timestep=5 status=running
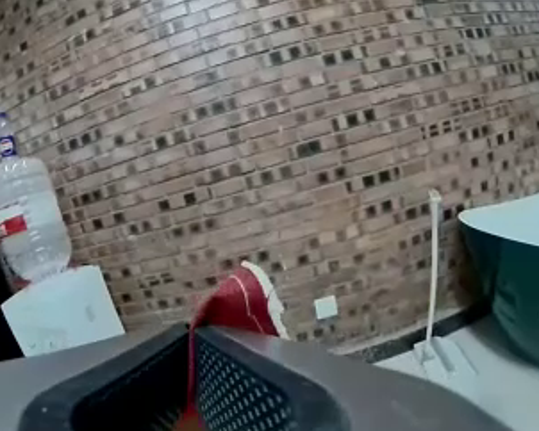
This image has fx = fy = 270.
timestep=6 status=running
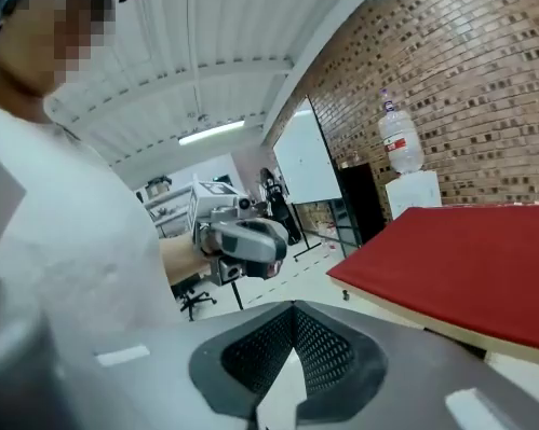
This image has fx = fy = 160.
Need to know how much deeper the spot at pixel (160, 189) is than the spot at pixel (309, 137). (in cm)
167.2
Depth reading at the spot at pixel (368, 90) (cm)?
114.0
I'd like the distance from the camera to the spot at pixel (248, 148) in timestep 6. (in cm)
421.4
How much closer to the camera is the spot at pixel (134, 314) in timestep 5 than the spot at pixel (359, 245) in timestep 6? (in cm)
21.5
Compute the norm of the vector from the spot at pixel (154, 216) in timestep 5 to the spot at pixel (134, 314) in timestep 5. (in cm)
48.4
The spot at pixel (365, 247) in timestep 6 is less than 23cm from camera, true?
No.
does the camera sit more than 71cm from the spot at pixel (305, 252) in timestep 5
Yes.
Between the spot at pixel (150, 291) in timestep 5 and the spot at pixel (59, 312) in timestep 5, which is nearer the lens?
spot at pixel (59, 312) in timestep 5
